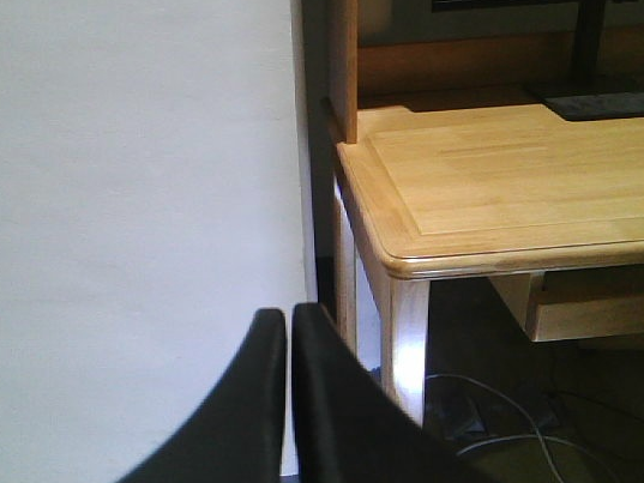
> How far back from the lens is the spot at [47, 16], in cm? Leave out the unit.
67
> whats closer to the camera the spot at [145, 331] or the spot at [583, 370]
spot at [145, 331]
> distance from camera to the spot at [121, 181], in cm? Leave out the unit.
79
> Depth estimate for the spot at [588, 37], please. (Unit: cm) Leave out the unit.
92
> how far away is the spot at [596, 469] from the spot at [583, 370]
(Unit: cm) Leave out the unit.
28
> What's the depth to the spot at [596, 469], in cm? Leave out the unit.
125
